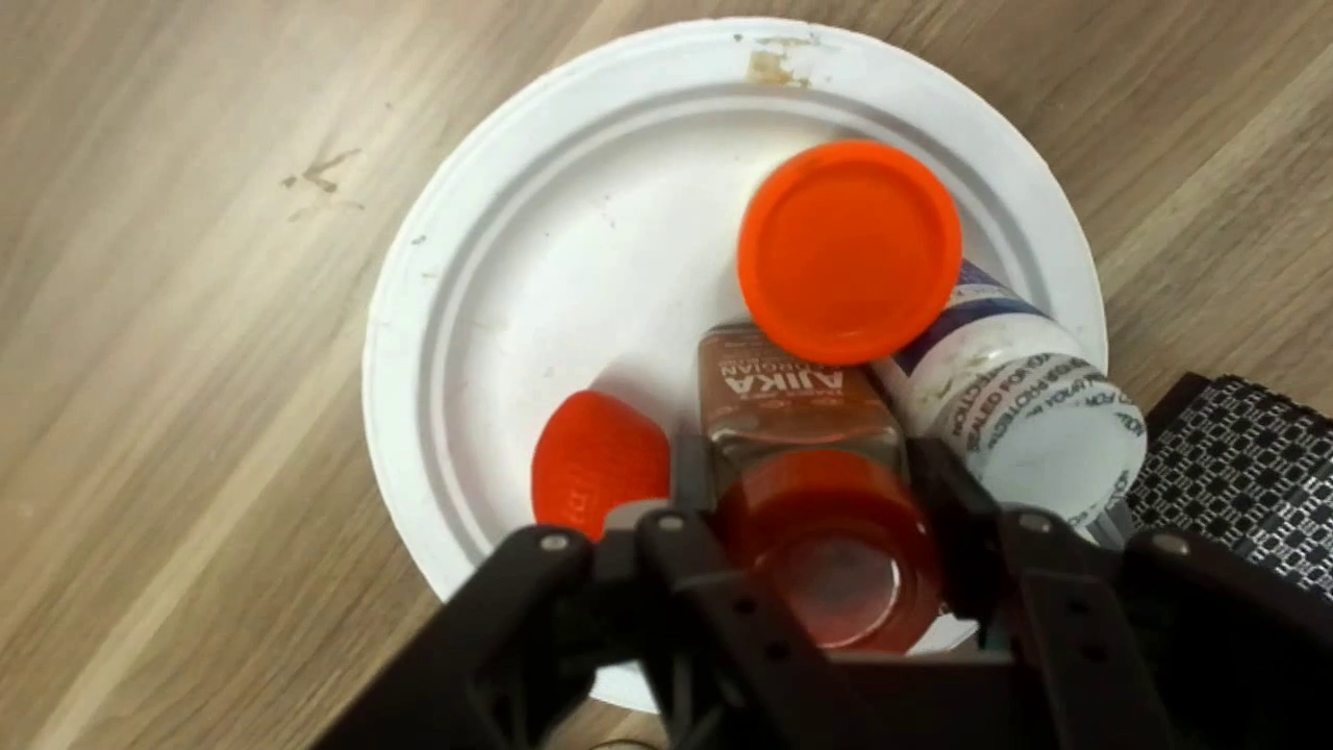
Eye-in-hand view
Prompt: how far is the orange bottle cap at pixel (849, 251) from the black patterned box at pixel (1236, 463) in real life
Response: 0.133 m.

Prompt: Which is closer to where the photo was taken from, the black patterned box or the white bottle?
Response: The white bottle.

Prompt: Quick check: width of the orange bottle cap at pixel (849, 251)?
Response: 0.047 m.

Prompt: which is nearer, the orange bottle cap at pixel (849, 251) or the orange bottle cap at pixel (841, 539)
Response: The orange bottle cap at pixel (841, 539).

